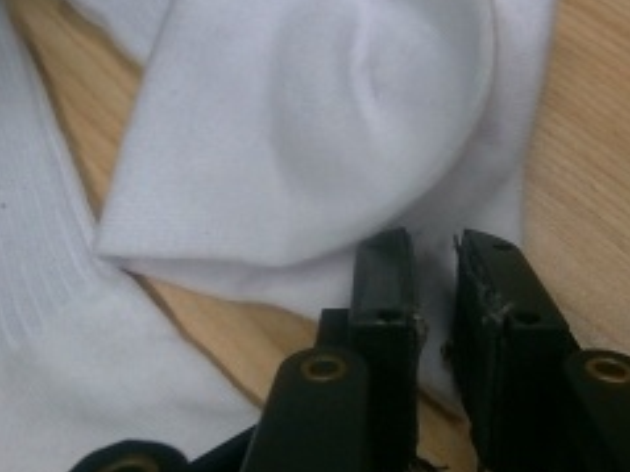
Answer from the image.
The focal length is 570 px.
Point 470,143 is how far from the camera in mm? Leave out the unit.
96
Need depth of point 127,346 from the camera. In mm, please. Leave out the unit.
114
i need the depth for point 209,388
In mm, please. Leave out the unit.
111
